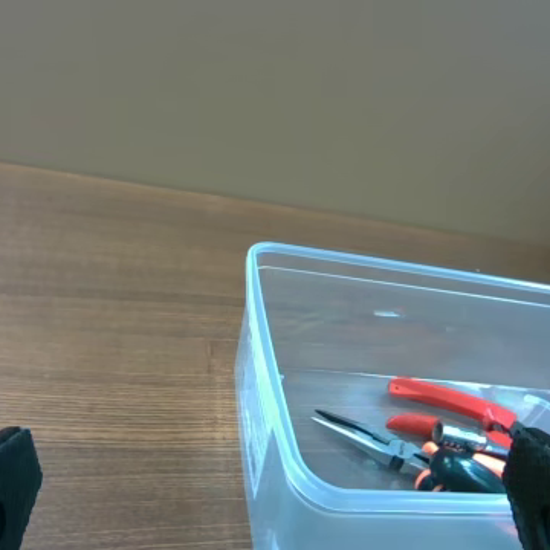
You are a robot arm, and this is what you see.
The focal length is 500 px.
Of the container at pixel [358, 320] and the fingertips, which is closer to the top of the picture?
The container at pixel [358, 320]

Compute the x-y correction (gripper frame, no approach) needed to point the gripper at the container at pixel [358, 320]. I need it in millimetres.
Right by 60 millimetres and down by 112 millimetres

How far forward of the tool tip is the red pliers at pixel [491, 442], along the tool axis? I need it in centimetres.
17.9 centimetres

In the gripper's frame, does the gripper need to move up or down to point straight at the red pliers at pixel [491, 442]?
Down

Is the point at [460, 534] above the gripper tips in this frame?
No

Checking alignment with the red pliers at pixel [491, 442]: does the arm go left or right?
Right

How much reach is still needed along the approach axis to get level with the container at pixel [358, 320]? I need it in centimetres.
23.7 centimetres

